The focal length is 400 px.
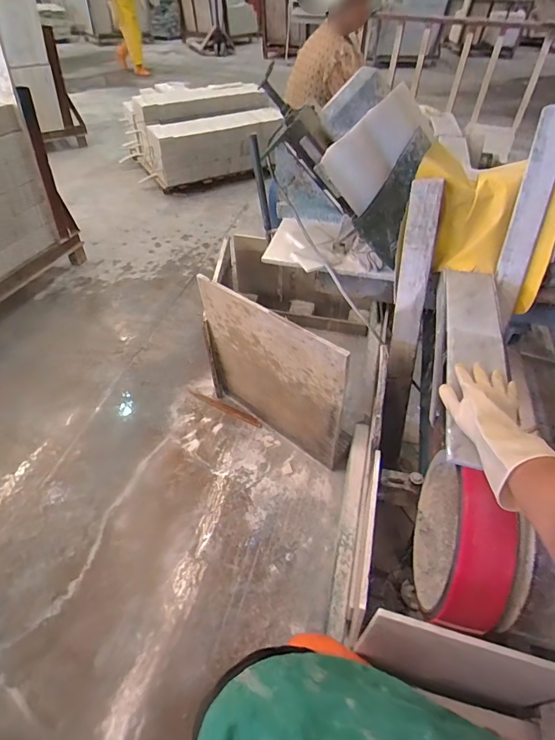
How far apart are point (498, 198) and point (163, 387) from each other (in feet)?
4.389

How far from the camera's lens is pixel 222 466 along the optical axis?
55.66 inches

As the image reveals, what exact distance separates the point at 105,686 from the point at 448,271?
1.303 m

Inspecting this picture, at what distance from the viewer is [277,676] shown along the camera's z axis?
0.457 metres

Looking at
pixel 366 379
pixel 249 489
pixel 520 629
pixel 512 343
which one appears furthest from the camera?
pixel 366 379

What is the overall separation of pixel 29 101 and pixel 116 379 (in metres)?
1.225

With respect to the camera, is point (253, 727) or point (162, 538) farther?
point (162, 538)

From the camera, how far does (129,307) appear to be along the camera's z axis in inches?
77.99

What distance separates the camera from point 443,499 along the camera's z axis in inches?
30.95

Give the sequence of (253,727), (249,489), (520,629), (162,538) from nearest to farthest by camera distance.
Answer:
(253,727) → (520,629) → (162,538) → (249,489)

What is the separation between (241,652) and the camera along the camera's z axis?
1.048m

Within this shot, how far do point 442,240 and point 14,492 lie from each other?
4.921ft

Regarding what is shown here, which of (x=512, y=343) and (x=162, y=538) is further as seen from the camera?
(x=162, y=538)

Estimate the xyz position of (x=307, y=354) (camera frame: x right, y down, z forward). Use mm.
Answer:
(80, -42, 1054)

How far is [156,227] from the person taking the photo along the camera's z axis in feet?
8.132

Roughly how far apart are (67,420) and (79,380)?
216 millimetres

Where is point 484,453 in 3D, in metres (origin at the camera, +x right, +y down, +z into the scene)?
(0.271, 0.109, 0.522)

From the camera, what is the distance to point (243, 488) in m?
1.365

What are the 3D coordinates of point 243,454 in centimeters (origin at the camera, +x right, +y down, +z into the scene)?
(-12.4, 30.8, 145.4)

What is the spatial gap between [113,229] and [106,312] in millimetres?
786

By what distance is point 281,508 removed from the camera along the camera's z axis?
1.313 meters

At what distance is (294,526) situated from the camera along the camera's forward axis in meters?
1.275

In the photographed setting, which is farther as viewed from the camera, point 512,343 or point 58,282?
point 58,282
